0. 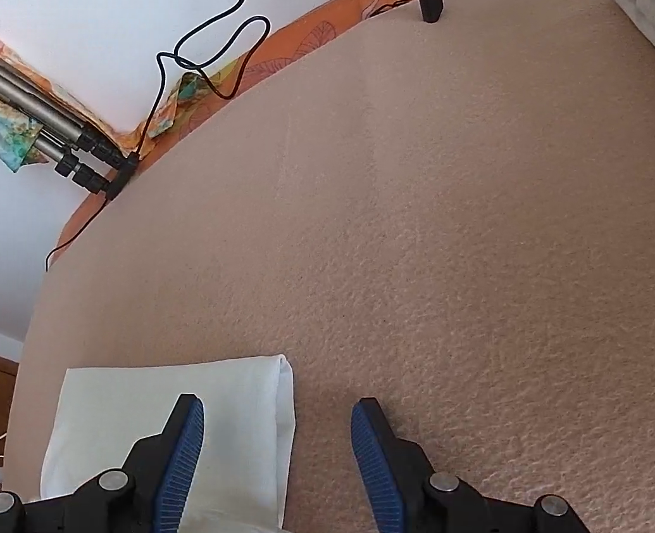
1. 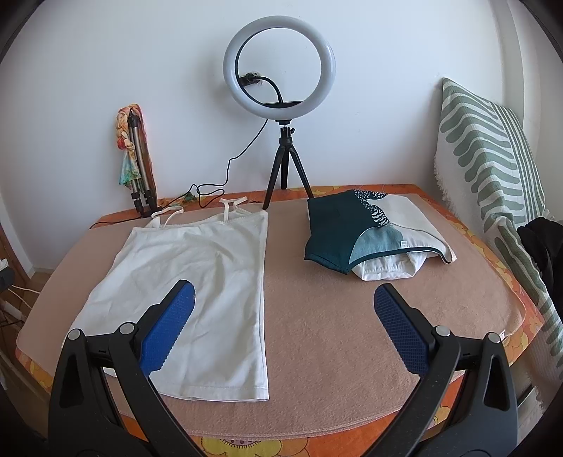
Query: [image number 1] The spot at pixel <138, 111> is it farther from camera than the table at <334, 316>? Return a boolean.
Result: True
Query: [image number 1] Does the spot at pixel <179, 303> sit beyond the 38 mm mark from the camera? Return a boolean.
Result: True
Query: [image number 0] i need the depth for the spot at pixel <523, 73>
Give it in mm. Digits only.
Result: 140
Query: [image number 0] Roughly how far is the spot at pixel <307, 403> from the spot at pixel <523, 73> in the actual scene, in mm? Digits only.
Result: 164
